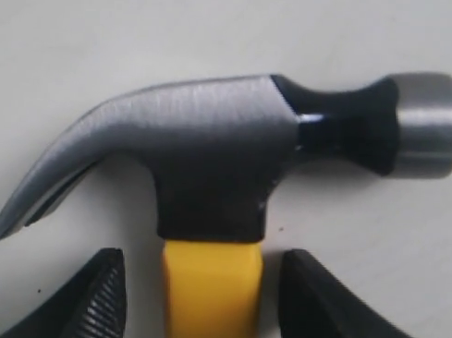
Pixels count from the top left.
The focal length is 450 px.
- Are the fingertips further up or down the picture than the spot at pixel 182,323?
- up
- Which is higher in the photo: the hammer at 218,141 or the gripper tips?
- the hammer at 218,141
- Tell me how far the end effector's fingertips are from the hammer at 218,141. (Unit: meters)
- 0.041 meters
